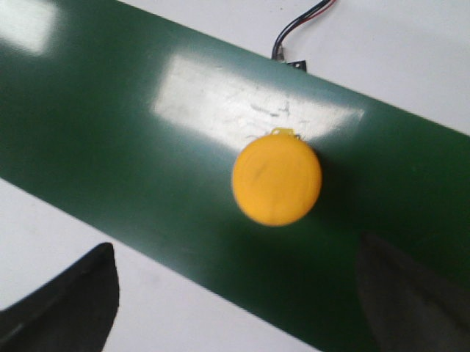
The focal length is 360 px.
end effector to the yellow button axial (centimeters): 3.0
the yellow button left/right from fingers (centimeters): right by 1.5
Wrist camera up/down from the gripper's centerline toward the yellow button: up
